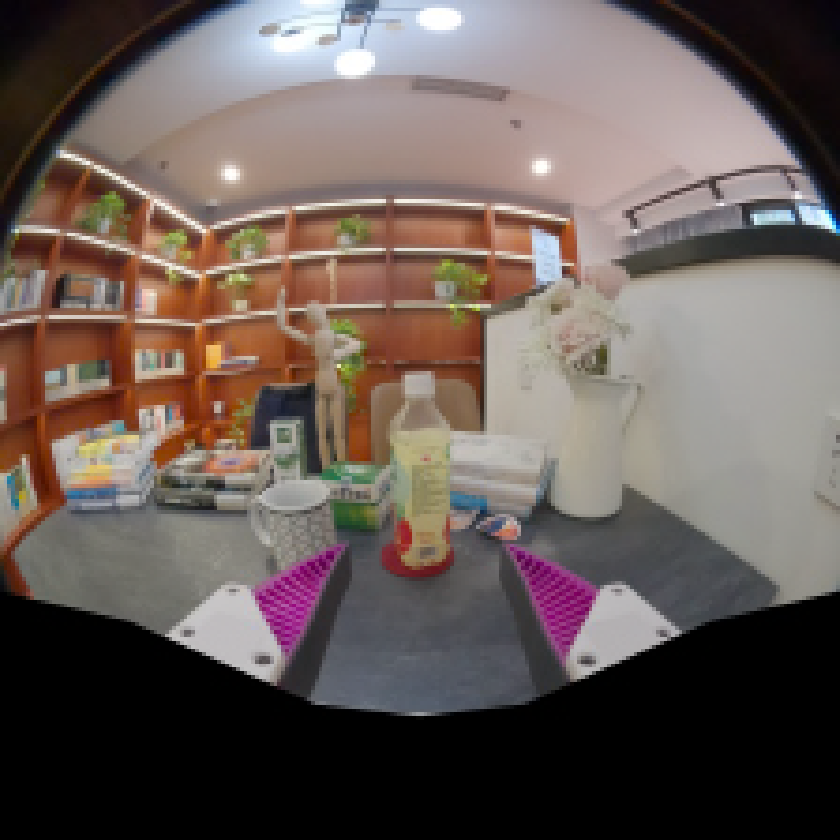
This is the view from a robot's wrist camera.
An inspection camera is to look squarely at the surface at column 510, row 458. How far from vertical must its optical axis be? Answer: 3°
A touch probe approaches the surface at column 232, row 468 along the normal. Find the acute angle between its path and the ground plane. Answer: 88°
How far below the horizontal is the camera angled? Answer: 12°
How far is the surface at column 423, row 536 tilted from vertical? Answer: 1°
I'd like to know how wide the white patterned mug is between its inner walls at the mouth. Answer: 2.8 inches
